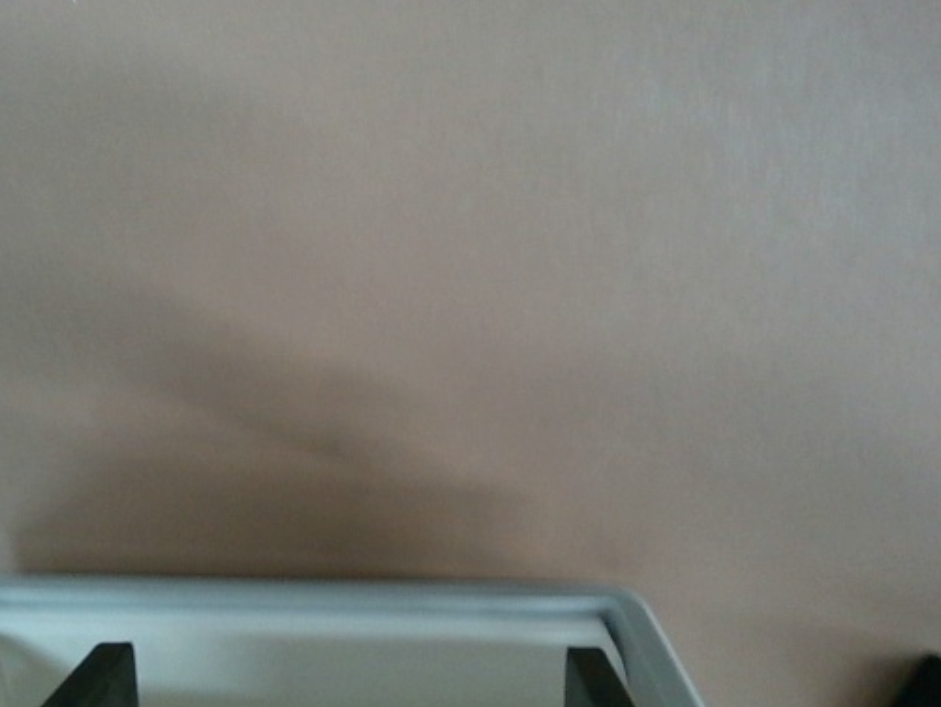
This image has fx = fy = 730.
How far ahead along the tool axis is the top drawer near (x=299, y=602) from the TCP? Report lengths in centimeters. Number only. 12.4
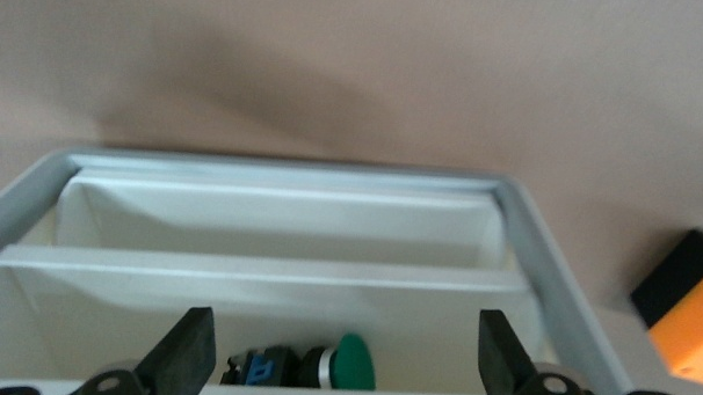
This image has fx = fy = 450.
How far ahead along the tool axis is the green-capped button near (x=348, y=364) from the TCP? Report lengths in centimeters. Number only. 5.6
